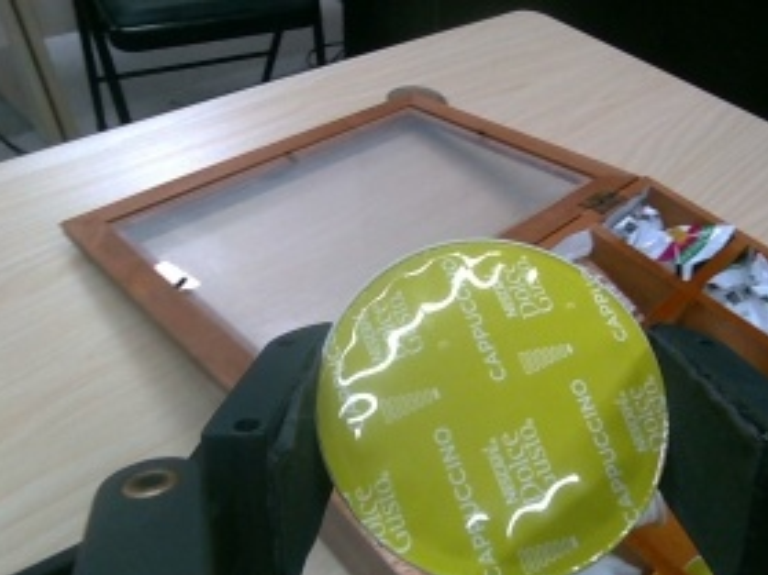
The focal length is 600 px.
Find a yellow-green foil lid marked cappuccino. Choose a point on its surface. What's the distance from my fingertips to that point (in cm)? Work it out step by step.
Where the fingertips would meet: pixel (483, 370), depth ≈ 11.4 cm
Yellow-green foil lid marked cappuccino: pixel (494, 405), depth ≈ 8.6 cm
Ahead = object depth - fingertip depth = 8.6 - 11.4 = -2.8 cm
Right of the fingertips ≈ -0.1 cm
Down from the fingertips ≈ 0.3 cm
Total distance = sqrt(ahead^2 + right^2 + down^2) = sqrt((-2.8)^2 + (-0.1)^2 + 0.3^2) = 2.8 cm
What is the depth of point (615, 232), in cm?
32.2
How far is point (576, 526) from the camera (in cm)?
8.1
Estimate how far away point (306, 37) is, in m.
1.656
